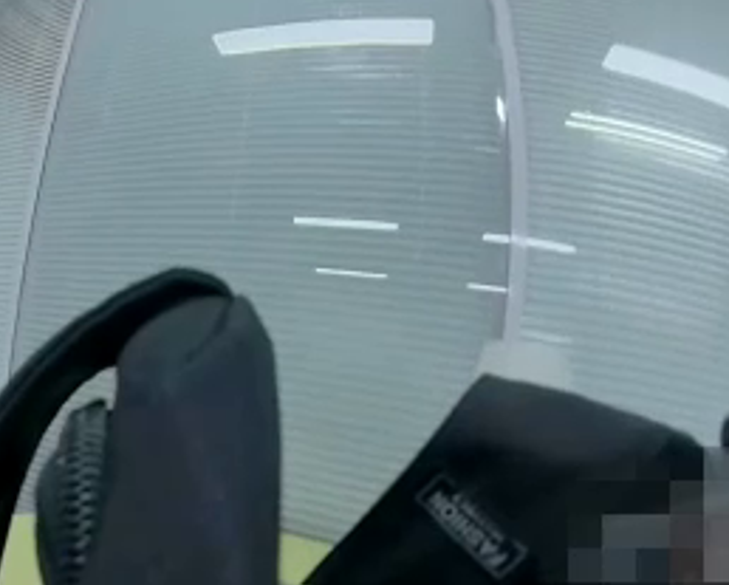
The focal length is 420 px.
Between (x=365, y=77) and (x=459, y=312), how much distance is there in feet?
1.712

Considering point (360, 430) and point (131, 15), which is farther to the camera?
point (131, 15)

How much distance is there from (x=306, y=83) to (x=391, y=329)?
1.828 ft

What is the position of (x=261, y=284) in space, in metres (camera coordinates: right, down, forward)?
(-0.196, -0.019, 0.835)

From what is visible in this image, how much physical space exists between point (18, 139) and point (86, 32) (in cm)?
38.1

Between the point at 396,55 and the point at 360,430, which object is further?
the point at 396,55

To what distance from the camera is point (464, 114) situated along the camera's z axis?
919 mm

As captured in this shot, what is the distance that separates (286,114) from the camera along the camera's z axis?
91.6cm

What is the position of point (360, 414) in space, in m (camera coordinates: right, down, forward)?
(0.000, 0.219, 0.789)

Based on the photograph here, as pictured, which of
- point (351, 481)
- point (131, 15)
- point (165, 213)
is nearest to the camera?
point (351, 481)

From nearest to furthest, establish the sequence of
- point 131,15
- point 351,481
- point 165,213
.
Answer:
point 351,481
point 165,213
point 131,15

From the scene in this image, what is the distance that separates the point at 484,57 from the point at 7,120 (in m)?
1.257

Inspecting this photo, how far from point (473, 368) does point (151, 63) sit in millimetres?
1013

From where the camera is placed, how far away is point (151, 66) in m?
0.951

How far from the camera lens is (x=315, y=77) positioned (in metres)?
0.936

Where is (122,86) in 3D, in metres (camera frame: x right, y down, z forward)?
(-0.559, -0.560, 0.941)

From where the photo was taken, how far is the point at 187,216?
865 mm

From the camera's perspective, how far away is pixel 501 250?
85.8 cm

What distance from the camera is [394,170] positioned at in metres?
0.889

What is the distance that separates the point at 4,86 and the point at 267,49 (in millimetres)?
843

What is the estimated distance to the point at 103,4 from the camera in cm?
101.0

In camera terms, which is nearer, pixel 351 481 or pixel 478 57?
pixel 351 481

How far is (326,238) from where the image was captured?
857 millimetres
